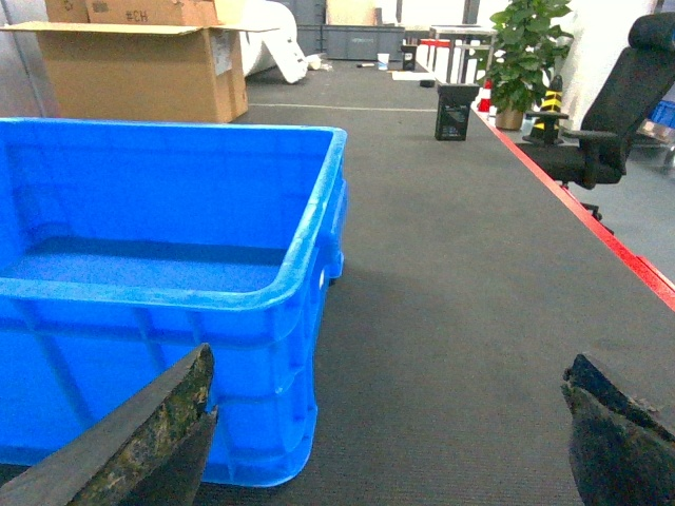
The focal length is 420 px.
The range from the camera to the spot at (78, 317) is 0.216 metres.
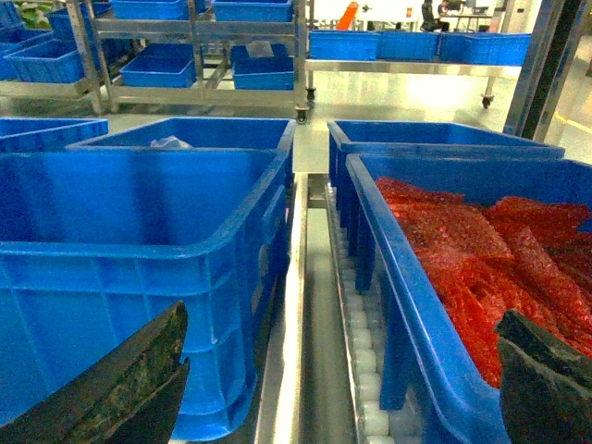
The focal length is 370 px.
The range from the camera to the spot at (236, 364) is 0.294 metres.
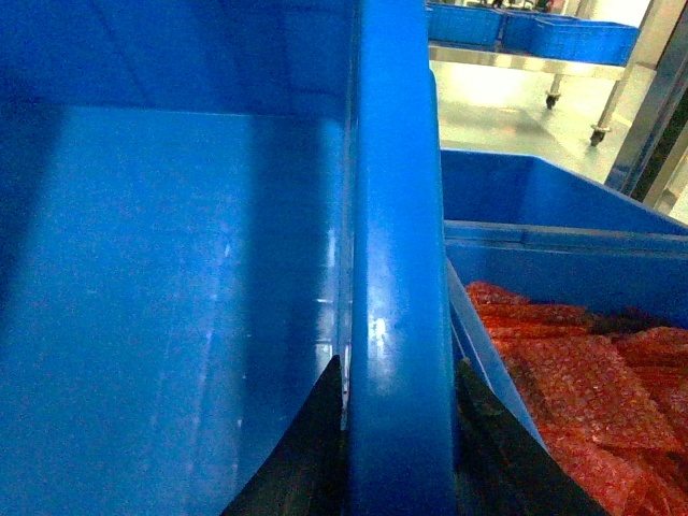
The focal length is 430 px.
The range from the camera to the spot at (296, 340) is 0.229 metres.
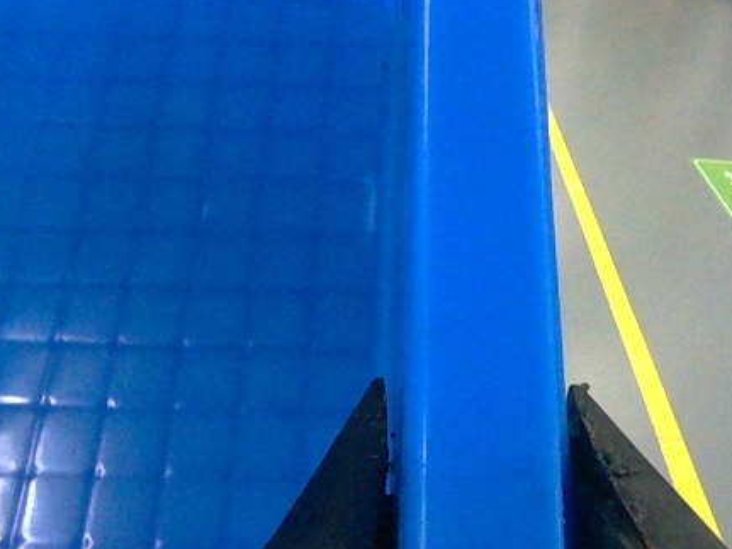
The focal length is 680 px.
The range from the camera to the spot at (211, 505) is 0.213 metres.
